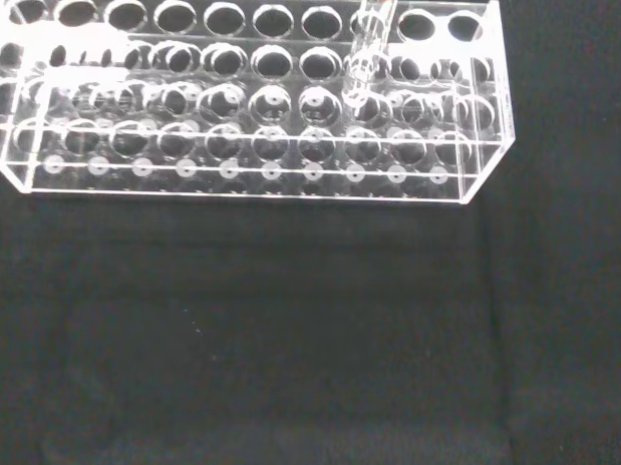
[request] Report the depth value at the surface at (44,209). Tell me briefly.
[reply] That's 0.334 meters.
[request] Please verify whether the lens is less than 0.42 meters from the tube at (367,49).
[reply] yes
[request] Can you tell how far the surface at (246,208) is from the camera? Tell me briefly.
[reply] Estimated at 0.340 meters.
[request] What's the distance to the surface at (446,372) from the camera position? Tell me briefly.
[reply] The depth is 0.313 meters.
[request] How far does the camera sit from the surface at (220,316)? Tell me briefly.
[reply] Close to 0.318 meters.
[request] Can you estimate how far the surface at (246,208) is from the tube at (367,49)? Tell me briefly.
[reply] Roughly 0.107 meters in a straight line.
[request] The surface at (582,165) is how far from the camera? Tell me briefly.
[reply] I'd estimate 0.360 meters.
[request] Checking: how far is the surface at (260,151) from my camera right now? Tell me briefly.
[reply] Approximately 0.326 meters.
